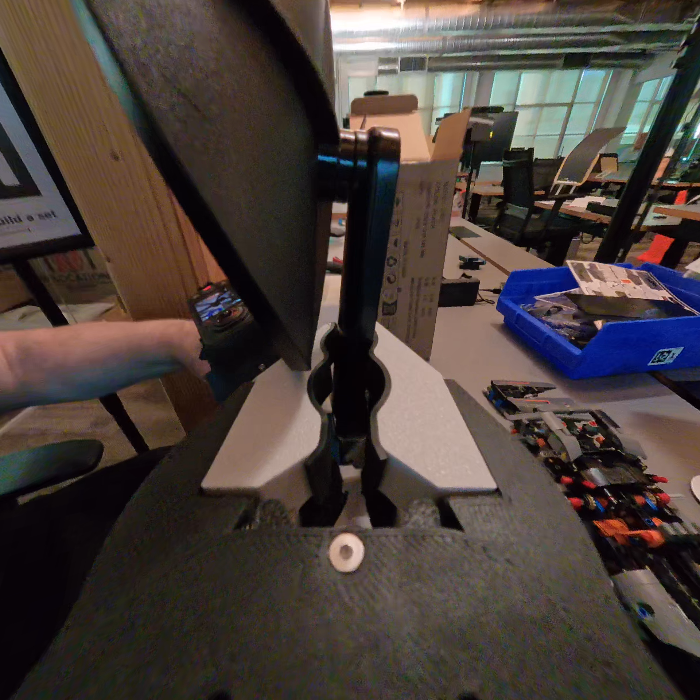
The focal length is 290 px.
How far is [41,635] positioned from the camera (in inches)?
10.28

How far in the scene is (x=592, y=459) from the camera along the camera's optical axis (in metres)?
0.284

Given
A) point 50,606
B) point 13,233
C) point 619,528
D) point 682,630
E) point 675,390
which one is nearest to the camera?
point 682,630

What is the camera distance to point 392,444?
2.88 inches

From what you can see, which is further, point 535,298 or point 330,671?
point 535,298

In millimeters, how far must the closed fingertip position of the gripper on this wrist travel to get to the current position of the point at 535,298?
529

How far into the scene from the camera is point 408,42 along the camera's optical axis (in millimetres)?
4960

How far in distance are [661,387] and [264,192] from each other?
0.596 metres

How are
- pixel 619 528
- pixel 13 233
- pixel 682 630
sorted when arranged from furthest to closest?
1. pixel 13 233
2. pixel 619 528
3. pixel 682 630

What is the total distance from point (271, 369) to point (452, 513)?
0.066 meters

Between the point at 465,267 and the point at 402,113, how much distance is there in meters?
0.480

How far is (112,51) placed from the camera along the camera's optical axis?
0.120ft

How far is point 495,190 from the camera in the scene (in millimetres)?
3767

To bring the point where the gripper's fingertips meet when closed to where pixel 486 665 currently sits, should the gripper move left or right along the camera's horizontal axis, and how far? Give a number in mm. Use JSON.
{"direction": "right", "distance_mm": 17}

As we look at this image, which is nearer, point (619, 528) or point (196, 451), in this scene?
point (196, 451)

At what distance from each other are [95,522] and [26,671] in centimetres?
14.7

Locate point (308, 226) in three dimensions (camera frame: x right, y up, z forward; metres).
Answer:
(-0.010, 0.031, 0.074)

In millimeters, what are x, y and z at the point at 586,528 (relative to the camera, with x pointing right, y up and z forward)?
(207, -156, 257)

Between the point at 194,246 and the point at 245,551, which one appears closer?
the point at 245,551

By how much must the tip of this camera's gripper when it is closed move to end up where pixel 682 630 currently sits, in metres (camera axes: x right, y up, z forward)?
(0.198, -0.182, 0.023)

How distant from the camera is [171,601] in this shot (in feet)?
0.143

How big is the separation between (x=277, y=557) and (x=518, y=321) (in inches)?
22.54

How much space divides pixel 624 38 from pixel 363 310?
8268mm

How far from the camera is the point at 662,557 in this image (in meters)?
0.220

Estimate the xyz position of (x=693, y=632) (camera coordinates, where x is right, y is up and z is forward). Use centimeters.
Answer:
(20.3, -16.7, 17.4)

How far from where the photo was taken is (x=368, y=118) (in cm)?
52.7

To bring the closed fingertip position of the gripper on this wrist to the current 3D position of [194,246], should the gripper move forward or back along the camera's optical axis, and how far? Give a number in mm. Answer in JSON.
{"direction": "forward", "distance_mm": 348}
